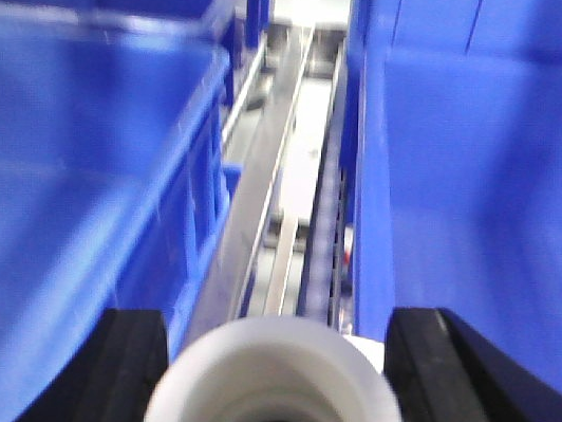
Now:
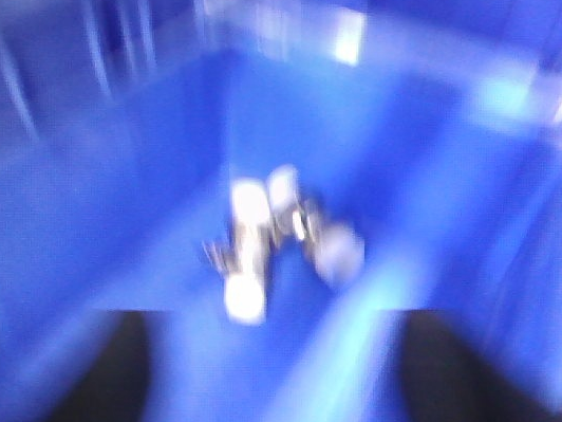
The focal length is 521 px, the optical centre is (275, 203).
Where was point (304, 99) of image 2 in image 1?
[9, 81]
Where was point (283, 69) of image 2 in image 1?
out of view
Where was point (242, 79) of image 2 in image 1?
out of view
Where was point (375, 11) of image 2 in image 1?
[105, 9]
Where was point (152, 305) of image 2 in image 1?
out of view
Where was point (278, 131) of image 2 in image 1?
out of view
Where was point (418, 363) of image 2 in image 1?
on the gripper
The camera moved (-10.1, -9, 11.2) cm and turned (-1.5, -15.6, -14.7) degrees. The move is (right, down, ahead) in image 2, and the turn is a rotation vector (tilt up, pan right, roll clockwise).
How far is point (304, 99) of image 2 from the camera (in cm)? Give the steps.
Match in image 1: (9, 81)
Lens distortion: small
Without the rotation = (9, 81) rotated by (1.5, 15.6, 14.7) degrees = (204, 36)
Shift in x = 204 − 304 = -100 px
Pixels from centre = 204 − 275 = -71 px
Depth = (focal length × move right − pixels from centre × move ahead) / shift = (521 × (-10.1) − (-71) × 11.2) / (-100) = (-5262.1 − (-795.2)) / (-100) = -4466.9 / (-100) = 44.7 cm
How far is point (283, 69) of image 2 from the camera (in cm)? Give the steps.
Match in image 1: out of view, so can't triangulate
Depth ≈ 44.8 cm
